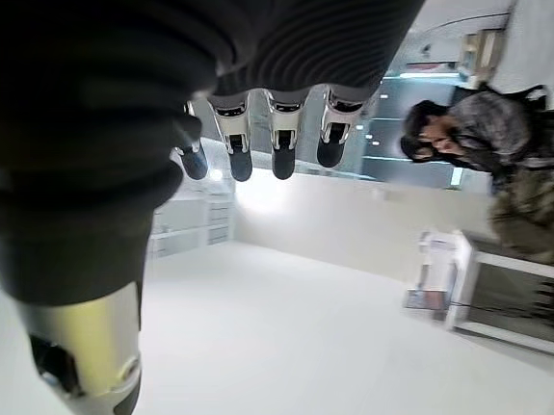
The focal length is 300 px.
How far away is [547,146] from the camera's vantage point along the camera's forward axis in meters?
1.288

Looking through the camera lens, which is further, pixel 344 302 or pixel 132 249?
pixel 344 302

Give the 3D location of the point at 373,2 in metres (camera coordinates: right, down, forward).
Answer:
(0.020, -0.042, 0.067)

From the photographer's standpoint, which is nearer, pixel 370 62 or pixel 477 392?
pixel 370 62

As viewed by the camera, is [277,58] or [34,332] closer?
[34,332]

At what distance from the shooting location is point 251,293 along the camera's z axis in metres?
1.508

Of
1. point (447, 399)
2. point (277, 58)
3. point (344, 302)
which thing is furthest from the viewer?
point (344, 302)

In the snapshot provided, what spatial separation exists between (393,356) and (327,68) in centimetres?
134.9

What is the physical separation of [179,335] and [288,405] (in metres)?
0.470

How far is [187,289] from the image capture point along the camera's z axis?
143.0cm

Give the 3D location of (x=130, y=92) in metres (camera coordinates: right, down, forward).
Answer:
(-0.023, -0.018, 0.048)

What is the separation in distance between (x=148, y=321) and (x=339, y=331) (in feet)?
2.590

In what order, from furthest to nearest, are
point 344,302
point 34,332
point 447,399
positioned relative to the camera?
point 344,302
point 447,399
point 34,332

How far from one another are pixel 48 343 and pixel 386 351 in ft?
4.505

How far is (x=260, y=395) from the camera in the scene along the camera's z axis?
907 millimetres

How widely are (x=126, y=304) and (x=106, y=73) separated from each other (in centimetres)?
4.7

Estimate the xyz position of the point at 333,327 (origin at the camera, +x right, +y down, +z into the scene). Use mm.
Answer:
(247, 528, 1320)

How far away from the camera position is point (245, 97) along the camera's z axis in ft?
0.396

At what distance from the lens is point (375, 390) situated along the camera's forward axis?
1.001m

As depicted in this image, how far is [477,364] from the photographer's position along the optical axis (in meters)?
1.236

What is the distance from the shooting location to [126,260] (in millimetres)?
61

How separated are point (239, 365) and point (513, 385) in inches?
40.31

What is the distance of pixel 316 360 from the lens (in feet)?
3.599
